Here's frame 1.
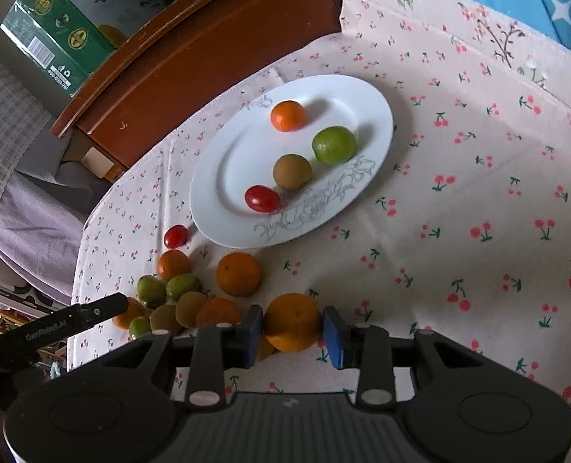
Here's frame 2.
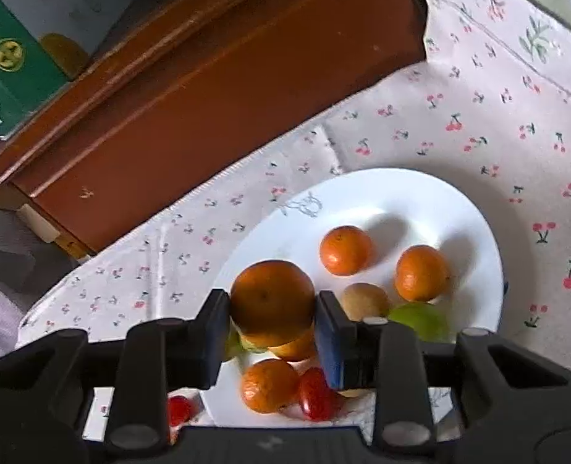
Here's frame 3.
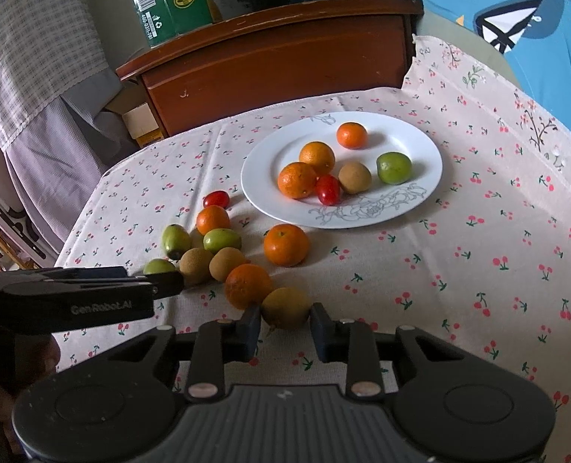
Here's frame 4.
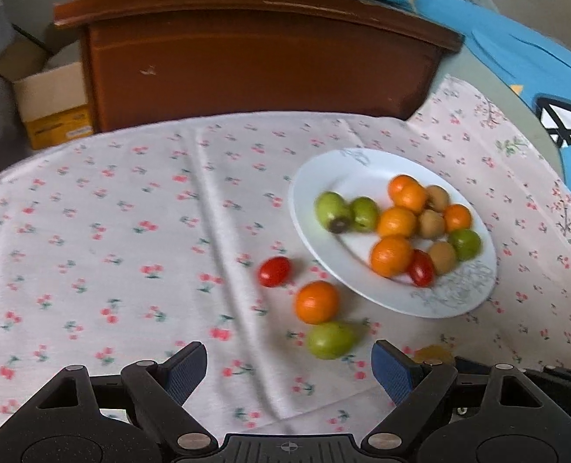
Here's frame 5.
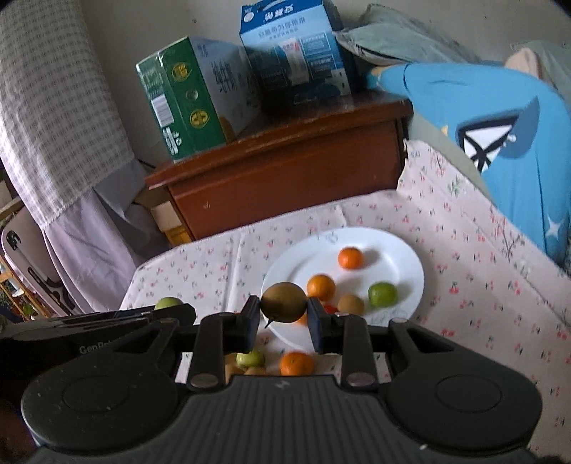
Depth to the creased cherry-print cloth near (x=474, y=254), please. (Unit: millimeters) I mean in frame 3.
169

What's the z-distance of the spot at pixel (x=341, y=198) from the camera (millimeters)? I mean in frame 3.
237

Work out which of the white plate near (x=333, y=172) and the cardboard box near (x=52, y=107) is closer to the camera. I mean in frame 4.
white plate

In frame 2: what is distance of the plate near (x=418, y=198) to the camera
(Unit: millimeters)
287

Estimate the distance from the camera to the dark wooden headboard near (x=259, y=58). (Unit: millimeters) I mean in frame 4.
328

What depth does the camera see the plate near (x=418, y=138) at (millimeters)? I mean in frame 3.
264

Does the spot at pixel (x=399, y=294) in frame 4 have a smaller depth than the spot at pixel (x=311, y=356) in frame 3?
no

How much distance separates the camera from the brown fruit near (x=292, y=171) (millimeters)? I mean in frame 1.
213

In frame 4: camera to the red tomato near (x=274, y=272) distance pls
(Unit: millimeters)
216

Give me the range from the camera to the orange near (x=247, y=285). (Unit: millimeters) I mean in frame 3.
174

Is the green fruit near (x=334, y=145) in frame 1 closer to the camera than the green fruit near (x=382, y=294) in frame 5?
yes

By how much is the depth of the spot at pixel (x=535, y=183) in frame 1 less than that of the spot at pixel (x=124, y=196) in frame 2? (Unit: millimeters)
317

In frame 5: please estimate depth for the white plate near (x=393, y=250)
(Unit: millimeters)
331

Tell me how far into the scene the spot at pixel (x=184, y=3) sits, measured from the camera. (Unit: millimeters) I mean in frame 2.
311

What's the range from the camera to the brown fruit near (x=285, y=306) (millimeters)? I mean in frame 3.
139

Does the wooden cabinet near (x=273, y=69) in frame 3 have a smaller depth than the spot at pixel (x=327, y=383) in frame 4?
no

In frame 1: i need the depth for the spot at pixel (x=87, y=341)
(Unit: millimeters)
288

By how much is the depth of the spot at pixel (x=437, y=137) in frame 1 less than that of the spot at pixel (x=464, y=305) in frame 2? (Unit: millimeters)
35

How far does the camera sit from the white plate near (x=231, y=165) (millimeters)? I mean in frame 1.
291

